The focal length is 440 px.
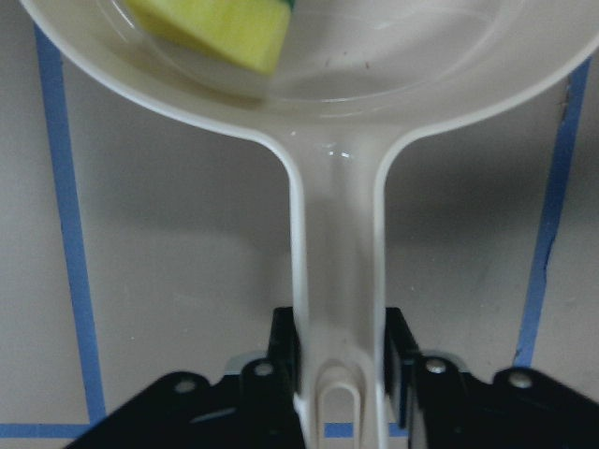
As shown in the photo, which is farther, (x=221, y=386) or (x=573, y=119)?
(x=573, y=119)

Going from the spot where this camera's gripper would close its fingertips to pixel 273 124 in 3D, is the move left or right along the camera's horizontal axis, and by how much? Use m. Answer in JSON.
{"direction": "left", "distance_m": 0.023}

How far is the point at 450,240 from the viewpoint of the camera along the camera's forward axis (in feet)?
0.726

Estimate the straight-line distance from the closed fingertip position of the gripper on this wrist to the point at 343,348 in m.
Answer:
0.010

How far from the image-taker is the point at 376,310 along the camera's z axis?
0.147 meters

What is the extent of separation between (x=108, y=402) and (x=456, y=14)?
0.860 ft

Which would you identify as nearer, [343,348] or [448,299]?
[343,348]

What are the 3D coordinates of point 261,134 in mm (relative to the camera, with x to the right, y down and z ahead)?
(-15, -29, 142)

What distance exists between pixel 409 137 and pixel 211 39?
87mm

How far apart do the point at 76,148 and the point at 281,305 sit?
12.4cm

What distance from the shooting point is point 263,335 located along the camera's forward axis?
0.233m

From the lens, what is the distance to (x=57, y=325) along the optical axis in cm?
22.7

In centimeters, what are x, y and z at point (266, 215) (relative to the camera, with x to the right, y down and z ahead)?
(-2.0, -0.4, 21.4)

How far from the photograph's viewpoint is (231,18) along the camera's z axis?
170 millimetres

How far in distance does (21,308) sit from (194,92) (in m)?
0.146

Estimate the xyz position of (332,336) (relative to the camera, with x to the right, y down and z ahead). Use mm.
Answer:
(9, 39, 150)

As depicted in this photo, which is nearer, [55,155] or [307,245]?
[307,245]

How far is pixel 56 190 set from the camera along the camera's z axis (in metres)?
0.207

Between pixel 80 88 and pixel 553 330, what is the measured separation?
0.268 meters

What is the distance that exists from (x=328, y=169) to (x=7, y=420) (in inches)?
9.28

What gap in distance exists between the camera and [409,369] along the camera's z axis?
11.6 cm

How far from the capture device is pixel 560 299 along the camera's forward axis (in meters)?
0.233

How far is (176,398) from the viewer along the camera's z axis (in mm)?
100

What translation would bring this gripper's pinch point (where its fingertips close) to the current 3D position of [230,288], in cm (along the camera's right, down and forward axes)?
(-5.0, -0.5, 6.5)

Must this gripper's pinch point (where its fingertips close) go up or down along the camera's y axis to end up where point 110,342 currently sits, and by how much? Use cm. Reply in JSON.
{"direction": "down", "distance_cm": 2.5}

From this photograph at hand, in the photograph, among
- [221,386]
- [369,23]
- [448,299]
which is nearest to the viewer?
[221,386]

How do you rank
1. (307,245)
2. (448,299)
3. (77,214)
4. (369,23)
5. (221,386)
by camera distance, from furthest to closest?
(448,299)
(77,214)
(369,23)
(307,245)
(221,386)
